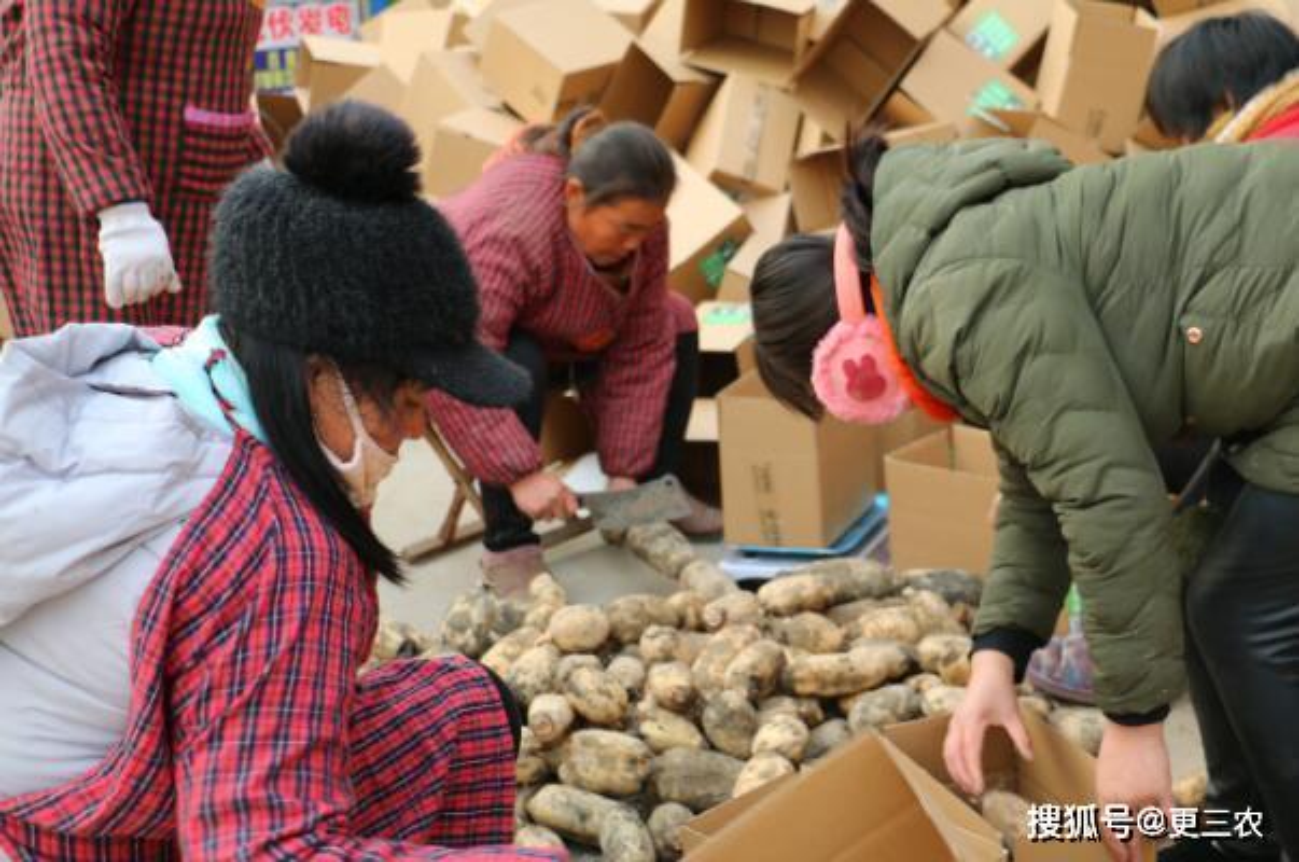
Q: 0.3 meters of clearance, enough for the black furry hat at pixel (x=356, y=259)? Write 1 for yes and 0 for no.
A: 1
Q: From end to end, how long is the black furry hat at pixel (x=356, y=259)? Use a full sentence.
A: The span of the black furry hat at pixel (x=356, y=259) along its longest direction is 0.29 meters.
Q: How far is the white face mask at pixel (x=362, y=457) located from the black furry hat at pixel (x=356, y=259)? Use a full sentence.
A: The distance of the white face mask at pixel (x=362, y=457) from the black furry hat at pixel (x=356, y=259) is about 0.18 meters.
